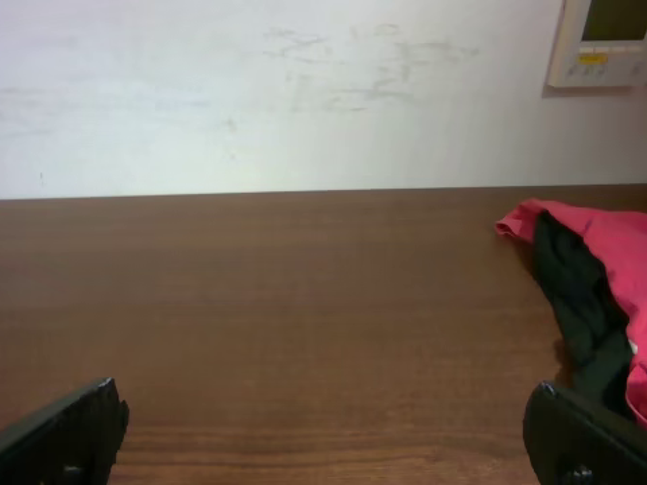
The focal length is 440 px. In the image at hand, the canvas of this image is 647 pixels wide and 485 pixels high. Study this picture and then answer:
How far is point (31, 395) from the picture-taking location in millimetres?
310

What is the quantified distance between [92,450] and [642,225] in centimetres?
53.3

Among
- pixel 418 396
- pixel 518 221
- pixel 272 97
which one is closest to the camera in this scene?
pixel 418 396

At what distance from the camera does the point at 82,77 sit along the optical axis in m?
0.54

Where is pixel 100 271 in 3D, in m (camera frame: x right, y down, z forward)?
(-0.230, 0.030, 0.449)

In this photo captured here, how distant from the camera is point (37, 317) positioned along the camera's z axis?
38.6cm

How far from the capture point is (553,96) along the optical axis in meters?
0.58

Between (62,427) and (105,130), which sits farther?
(105,130)

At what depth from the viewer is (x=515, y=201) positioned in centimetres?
59.2

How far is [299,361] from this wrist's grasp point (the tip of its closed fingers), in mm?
251

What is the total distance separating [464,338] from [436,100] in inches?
13.50

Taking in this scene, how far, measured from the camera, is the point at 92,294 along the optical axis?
1.358 feet

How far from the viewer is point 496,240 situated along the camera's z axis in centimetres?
49.9

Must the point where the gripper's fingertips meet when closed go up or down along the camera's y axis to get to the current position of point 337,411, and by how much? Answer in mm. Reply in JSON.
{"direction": "down", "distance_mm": 80}

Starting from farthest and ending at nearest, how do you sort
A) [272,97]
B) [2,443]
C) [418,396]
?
[272,97], [418,396], [2,443]

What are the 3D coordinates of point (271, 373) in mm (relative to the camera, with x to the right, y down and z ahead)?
(-39, 98, 328)

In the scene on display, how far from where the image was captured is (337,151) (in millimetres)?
602

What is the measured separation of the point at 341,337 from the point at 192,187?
0.36 metres

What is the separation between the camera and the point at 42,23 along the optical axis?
0.50m

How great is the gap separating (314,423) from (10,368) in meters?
0.24

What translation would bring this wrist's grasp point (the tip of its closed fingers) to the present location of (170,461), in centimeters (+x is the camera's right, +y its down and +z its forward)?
(-9.4, 10.0, 17.2)

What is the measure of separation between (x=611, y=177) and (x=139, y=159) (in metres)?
0.68

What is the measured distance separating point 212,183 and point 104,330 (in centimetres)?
29.4

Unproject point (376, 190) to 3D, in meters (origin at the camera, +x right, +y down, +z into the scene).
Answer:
(0.076, -0.074, 0.628)

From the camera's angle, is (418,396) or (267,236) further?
(267,236)

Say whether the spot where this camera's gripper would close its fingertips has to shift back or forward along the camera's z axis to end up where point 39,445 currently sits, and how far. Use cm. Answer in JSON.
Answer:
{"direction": "back", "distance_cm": 2.7}
